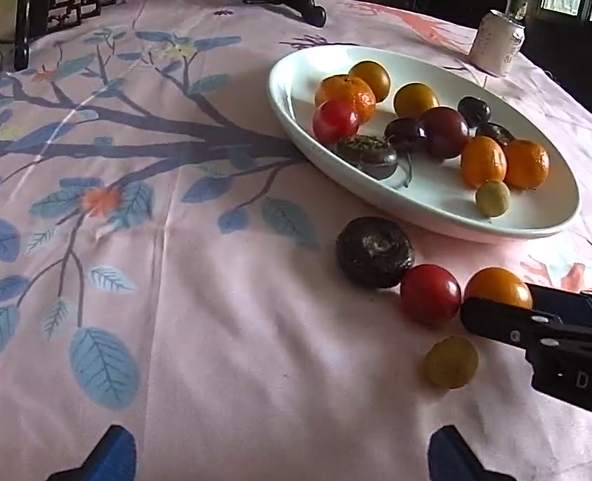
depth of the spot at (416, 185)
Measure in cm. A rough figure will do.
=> 28 cm from the camera.
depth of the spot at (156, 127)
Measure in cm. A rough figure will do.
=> 30 cm from the camera.
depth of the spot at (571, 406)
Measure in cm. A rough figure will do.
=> 19 cm from the camera.
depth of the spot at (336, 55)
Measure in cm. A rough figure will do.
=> 37 cm from the camera.
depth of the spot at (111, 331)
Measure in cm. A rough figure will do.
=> 18 cm from the camera.
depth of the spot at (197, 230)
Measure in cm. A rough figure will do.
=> 23 cm from the camera.
